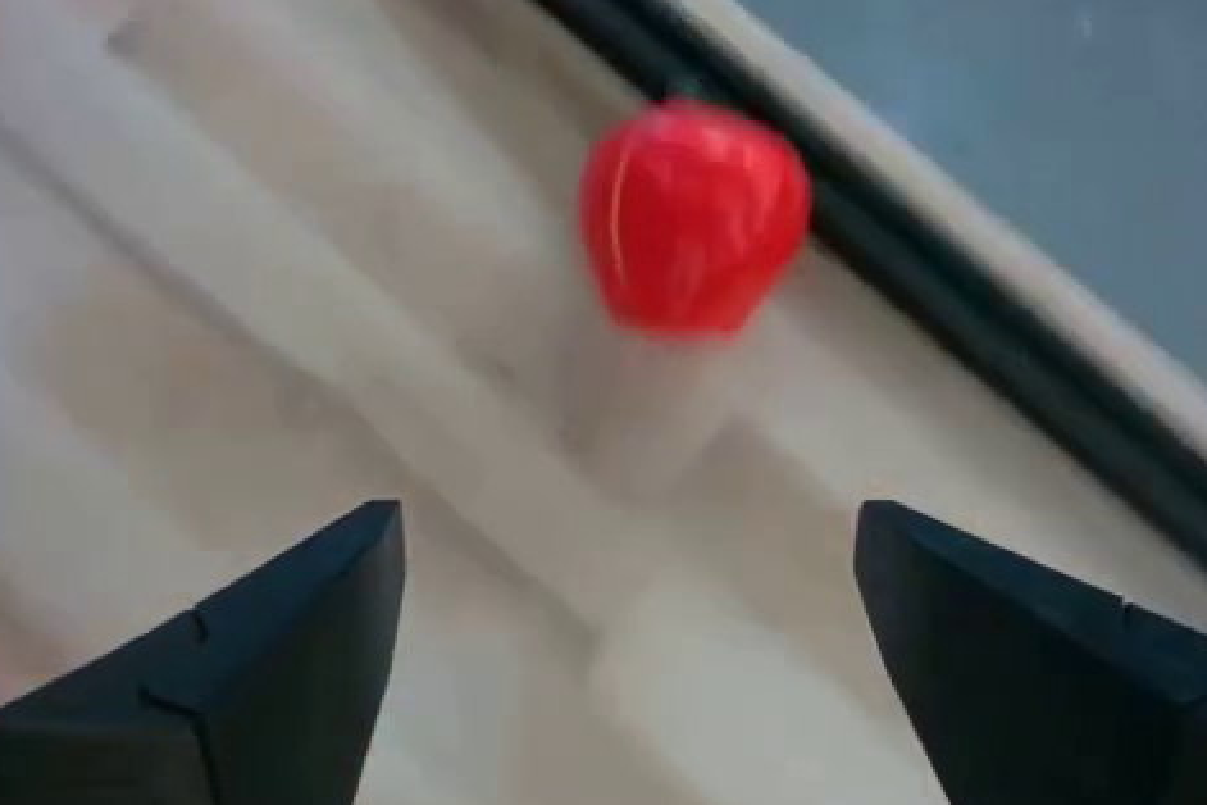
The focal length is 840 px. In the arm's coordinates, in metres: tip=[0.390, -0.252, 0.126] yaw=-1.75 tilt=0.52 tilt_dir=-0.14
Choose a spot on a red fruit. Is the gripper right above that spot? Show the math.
Red fruit: pixel (695, 190)
Where the gripper would land: (626, 532)
Gap right in the image ≈ 0.016 m
Gap up in the image ≈ 0.080 m
Image right, in the arm's axes = (cos(yaw), sin(yaw)) = (cos(-1.75), sin(-1.75)) = (-0.178, -0.984)
Image up, in the arm's axes = (-sin(yaw), cos(yaw)) = (0.984, -0.178)
Move = gap right × image right + gap up × image up = 0.016 × (-0.178, -0.984) + 0.080 × (0.984, -0.178) = (0.076, -0.030) m
Target = tip + move = (0.390, -0.252) + (0.076, -0.030) = (0.466, -0.282) m
Distance to move = √(0.076² + (-0.030)²) = 0.082 m
Lined up (within 0.02 m)? 0.082 ≥ 0.02, so no
